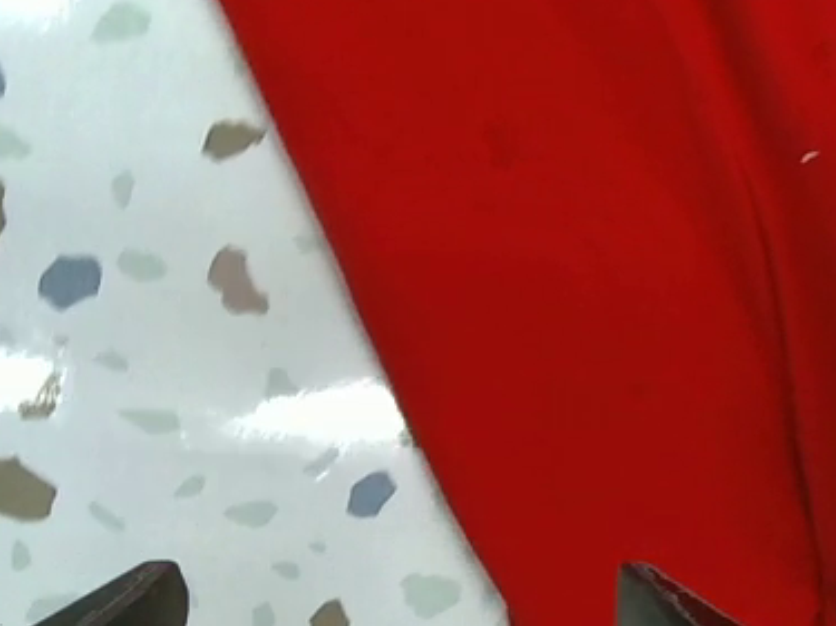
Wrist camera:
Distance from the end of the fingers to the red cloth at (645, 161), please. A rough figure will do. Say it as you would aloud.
Fifteen centimetres.

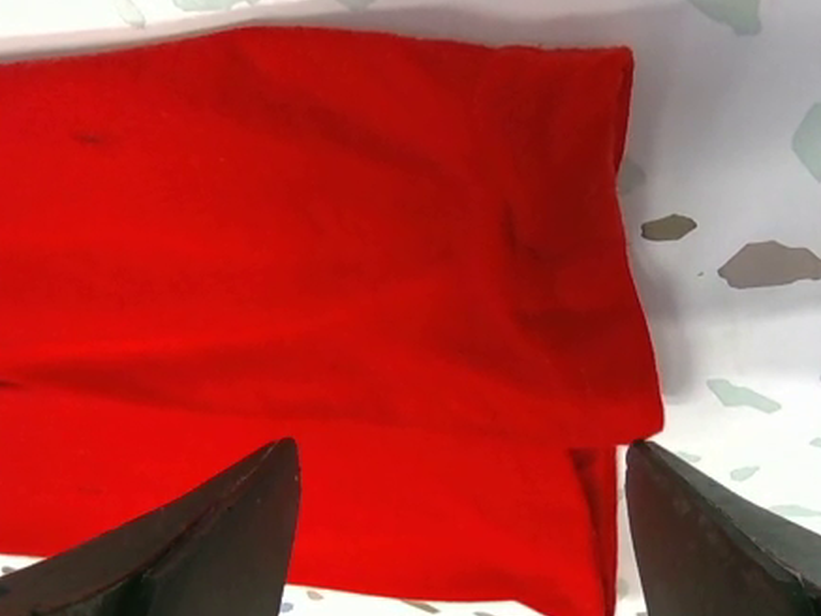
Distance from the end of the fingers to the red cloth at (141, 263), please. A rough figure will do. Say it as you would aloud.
Nine centimetres.

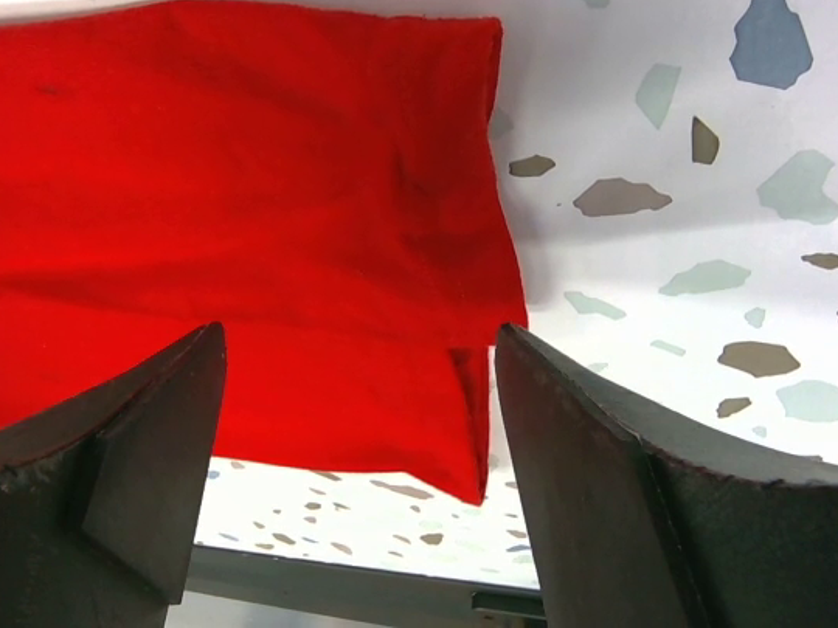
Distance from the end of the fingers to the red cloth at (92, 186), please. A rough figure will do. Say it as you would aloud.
Nine centimetres.

